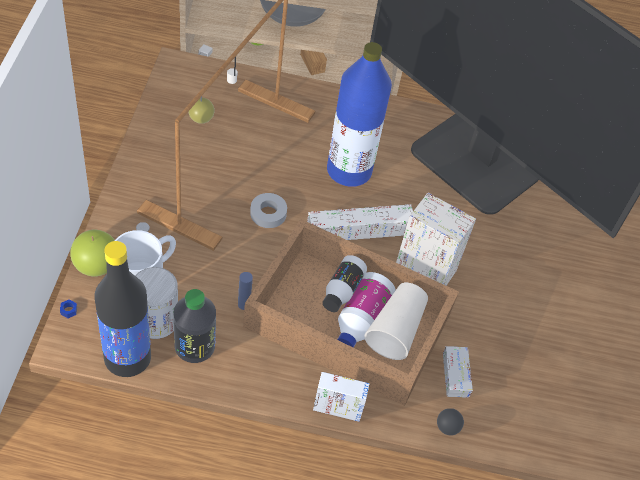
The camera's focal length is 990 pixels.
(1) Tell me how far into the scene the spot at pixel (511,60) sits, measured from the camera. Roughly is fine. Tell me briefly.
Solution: 1.7 meters from the camera.
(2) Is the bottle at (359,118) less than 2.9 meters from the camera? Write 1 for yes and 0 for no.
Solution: 1
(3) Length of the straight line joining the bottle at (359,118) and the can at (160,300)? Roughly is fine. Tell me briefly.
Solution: I get 0.5 meters.
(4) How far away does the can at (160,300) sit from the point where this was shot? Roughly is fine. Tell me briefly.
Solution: About 1.5 meters from the camera.
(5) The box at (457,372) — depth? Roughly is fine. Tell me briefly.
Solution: Approximately 1.6 meters.
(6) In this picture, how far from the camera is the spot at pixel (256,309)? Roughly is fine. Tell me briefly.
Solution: 1.6 meters or so.
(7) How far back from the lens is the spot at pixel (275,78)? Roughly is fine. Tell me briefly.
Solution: Depth: 2.0 meters.
